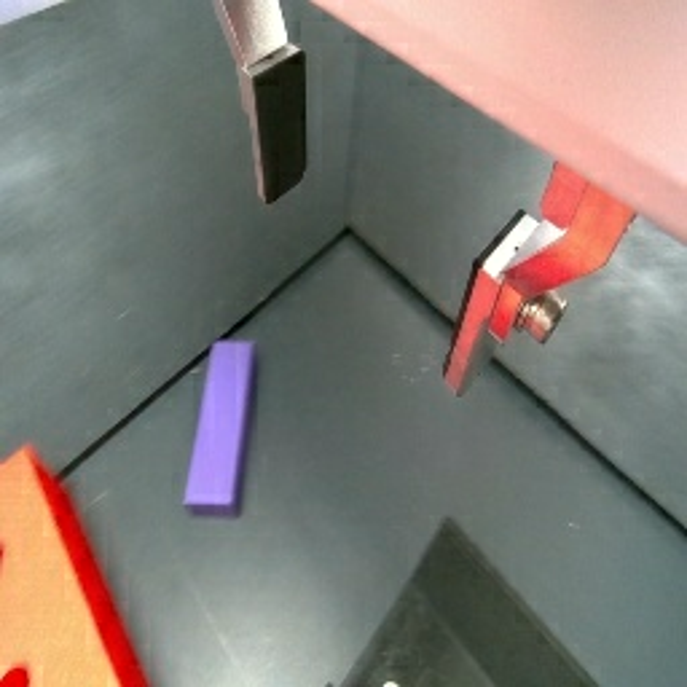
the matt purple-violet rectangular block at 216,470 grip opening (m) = 0.033
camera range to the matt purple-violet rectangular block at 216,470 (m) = 0.282
